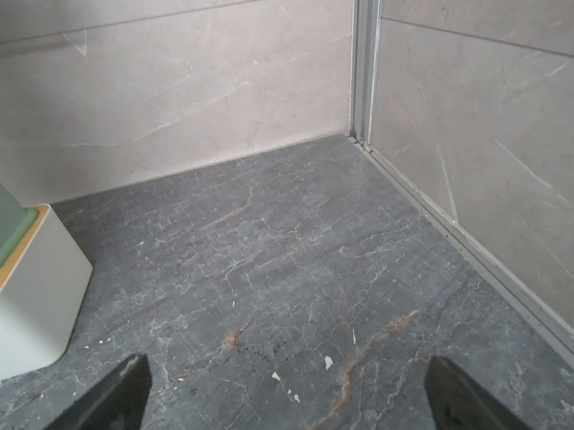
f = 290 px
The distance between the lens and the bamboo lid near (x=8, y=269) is 23.7 cm.
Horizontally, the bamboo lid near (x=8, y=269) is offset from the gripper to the left.
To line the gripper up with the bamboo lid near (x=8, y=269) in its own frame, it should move 23.7 cm to the left and 6.2 cm down.
